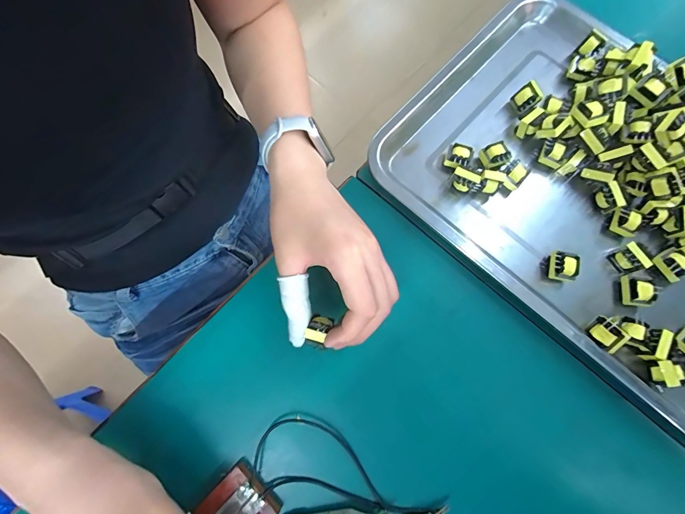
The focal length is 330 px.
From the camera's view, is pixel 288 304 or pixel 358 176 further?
pixel 358 176

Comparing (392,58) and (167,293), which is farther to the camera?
(392,58)

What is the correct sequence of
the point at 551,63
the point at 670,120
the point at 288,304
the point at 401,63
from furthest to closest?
the point at 401,63 > the point at 551,63 > the point at 670,120 > the point at 288,304

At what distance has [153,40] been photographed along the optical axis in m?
0.259

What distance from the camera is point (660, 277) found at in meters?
0.296

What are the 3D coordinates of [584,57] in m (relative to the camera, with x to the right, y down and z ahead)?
(0.245, -0.202, 0.339)

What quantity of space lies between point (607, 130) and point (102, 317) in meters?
0.577

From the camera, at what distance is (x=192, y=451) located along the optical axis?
0.926 feet

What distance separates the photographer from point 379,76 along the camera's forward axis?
75.93 inches

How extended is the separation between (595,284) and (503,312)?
9.2 centimetres

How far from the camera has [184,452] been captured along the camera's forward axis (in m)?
0.281

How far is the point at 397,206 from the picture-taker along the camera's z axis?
32.1 centimetres

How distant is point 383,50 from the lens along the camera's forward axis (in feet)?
6.267

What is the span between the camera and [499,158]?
0.313 meters

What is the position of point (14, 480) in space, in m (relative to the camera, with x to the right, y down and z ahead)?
(-0.210, 0.143, 0.213)

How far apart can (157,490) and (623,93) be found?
0.484 m

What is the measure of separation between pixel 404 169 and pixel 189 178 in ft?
0.725

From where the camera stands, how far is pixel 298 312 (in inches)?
9.78

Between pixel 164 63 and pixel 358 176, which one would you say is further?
pixel 358 176

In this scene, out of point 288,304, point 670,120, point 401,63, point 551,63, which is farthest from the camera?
point 401,63

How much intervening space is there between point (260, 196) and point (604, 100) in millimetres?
369

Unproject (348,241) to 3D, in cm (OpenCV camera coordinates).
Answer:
(0.4, -1.1, 23.0)

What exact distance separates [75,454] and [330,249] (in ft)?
0.710
